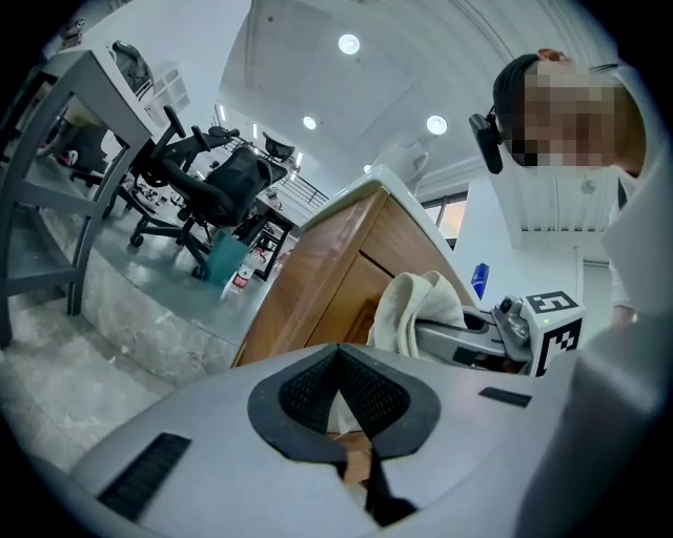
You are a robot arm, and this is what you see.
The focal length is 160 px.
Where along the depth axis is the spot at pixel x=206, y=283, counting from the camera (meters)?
0.768 m

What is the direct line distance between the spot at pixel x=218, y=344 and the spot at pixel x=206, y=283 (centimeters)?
50.2 cm

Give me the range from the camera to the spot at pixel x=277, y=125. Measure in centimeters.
494.2 cm

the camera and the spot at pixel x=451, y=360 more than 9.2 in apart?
no

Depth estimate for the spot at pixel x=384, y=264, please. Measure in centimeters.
16.9 cm

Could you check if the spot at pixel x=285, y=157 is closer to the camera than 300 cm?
yes

